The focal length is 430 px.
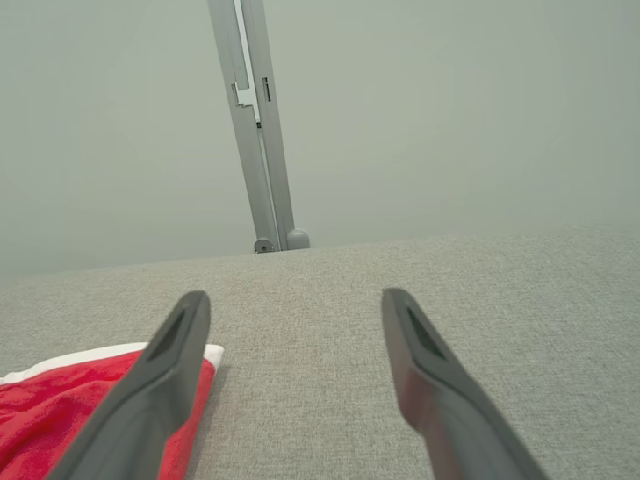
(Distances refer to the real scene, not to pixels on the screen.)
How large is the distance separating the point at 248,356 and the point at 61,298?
228 millimetres

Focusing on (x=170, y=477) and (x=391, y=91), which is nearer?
(x=170, y=477)

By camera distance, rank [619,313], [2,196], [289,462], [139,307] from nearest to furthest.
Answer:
1. [289,462]
2. [619,313]
3. [139,307]
4. [2,196]

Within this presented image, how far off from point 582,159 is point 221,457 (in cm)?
73.5

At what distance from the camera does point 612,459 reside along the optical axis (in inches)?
8.10

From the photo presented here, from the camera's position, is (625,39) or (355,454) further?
(625,39)

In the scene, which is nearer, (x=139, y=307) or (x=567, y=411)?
(x=567, y=411)

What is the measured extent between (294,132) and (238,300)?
420mm

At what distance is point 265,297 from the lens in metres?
0.356

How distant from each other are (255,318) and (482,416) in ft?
0.879

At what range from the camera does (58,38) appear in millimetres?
638

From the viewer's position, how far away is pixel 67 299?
39.1 centimetres

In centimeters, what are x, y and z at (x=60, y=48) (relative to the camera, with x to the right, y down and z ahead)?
(-39.9, -29.6, 64.4)

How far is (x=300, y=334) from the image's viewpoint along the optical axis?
1.000 feet

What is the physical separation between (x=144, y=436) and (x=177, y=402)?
13mm

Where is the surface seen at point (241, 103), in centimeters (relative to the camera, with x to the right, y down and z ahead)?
(-12.4, -21.6, 69.0)

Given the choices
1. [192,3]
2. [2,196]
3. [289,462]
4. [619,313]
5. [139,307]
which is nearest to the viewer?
[289,462]

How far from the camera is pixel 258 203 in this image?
29.94 inches

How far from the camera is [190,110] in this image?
0.690 meters

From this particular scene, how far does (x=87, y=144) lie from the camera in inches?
27.77

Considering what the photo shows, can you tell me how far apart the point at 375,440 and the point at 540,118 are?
0.641m

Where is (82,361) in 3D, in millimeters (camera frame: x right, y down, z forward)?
(-140, 71, 239)

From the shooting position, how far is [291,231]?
0.784 metres
